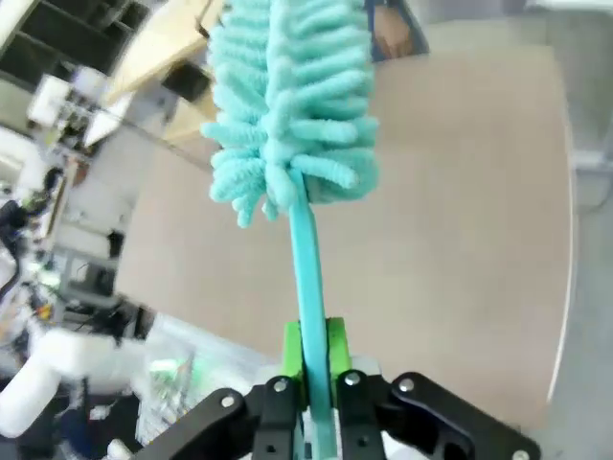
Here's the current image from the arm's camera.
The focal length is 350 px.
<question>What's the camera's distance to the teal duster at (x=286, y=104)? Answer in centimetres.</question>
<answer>Around 11.5 cm.</answer>
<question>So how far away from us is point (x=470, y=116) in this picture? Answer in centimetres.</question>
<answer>48.0 cm.</answer>
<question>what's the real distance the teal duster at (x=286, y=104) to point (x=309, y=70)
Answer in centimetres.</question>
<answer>About 1.9 cm.</answer>
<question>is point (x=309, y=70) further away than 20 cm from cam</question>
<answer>no</answer>
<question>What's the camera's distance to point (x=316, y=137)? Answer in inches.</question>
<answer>Around 4.7 in.</answer>
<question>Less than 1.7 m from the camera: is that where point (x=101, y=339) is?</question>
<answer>yes</answer>
